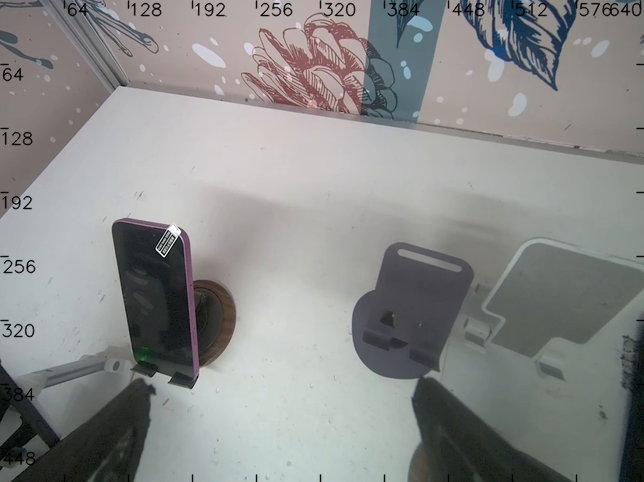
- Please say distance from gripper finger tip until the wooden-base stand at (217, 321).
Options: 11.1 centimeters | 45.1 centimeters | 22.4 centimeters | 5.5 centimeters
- 22.4 centimeters
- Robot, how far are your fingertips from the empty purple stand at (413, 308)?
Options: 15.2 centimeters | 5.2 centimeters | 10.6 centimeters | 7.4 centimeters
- 15.2 centimeters
